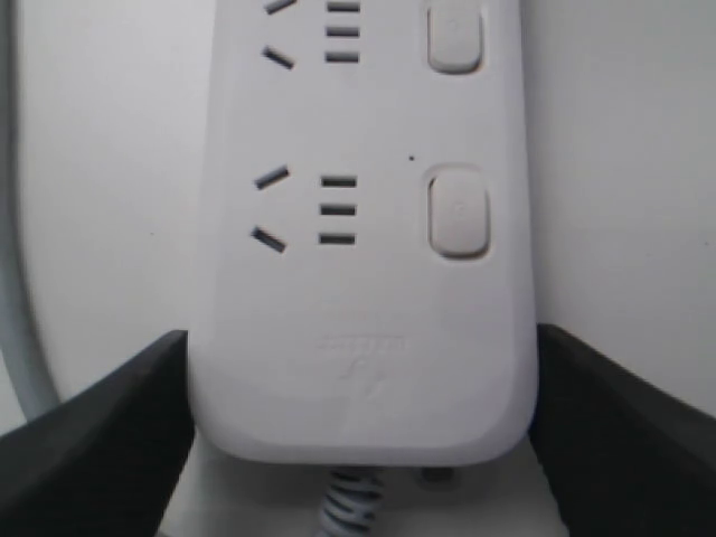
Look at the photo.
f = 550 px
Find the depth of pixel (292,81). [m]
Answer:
0.121 m
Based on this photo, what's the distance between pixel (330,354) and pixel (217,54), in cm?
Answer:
7.1 cm
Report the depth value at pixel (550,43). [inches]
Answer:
6.3 in
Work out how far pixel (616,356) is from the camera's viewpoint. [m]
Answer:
0.142 m
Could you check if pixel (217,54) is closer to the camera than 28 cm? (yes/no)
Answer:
yes
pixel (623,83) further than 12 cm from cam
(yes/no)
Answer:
yes
